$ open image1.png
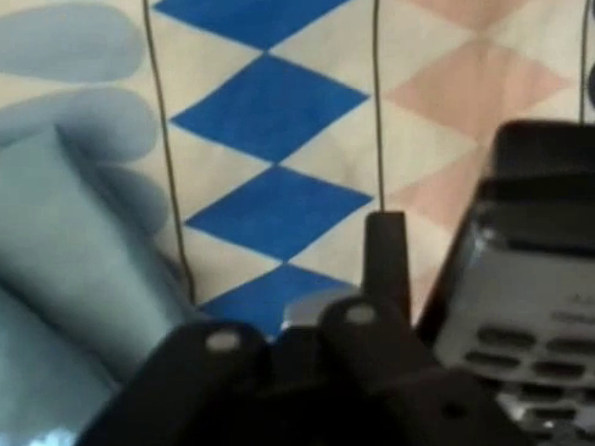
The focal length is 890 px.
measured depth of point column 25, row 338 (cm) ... 20
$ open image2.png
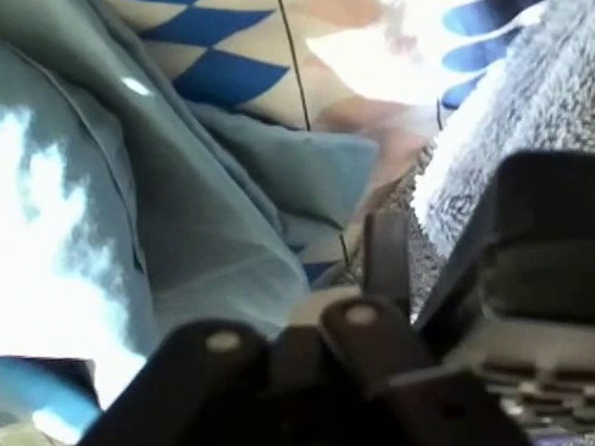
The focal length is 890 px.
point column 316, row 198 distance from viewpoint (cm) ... 30
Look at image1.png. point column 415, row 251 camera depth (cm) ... 21
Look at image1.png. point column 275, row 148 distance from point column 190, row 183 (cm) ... 2
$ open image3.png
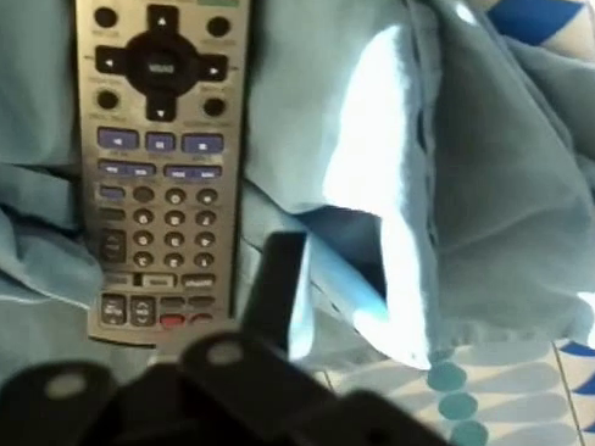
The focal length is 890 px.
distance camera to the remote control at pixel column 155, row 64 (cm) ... 27
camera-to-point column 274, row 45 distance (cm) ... 27
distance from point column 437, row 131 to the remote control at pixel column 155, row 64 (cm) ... 9
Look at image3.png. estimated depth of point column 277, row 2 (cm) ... 26
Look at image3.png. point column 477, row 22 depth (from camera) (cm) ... 27
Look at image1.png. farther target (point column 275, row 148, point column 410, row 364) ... point column 275, row 148
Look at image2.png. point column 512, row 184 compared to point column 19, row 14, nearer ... point column 512, row 184
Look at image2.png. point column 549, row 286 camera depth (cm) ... 11
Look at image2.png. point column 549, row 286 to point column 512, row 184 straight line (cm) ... 2
